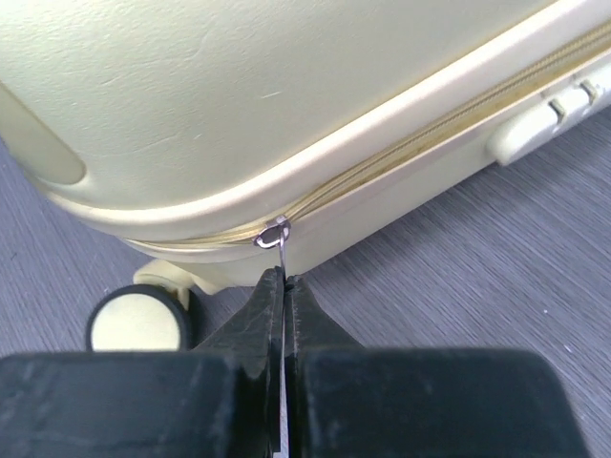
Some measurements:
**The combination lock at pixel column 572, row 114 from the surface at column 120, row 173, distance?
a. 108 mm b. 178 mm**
b

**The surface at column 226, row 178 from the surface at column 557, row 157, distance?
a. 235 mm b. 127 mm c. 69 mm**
a

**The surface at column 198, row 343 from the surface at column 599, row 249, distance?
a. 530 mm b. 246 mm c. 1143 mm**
b

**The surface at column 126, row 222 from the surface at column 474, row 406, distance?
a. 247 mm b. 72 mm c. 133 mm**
c

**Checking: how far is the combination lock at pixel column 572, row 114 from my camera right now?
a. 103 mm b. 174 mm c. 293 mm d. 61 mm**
b

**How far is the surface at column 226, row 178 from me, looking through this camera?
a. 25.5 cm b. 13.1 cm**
b

